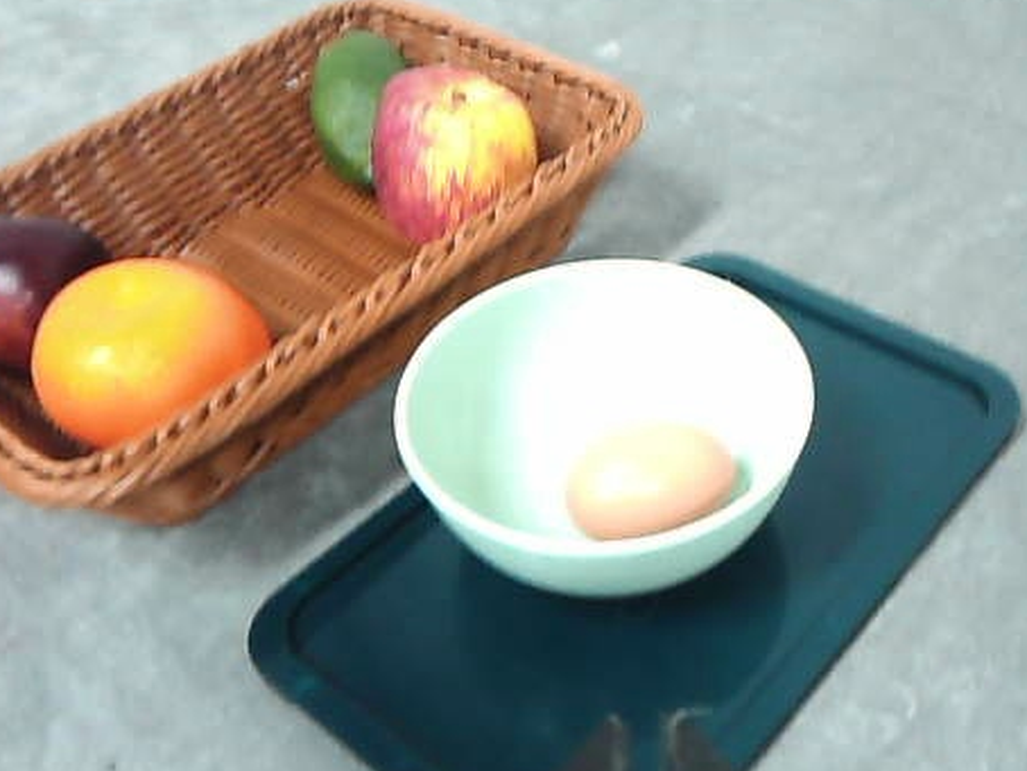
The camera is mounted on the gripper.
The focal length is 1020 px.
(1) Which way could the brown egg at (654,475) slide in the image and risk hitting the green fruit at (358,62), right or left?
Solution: left
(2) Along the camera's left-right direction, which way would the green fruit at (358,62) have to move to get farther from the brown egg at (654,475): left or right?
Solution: left
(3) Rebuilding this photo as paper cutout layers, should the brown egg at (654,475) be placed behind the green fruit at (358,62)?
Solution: no
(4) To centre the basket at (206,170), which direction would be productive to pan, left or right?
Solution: left
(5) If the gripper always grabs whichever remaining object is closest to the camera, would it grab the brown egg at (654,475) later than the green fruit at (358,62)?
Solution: no
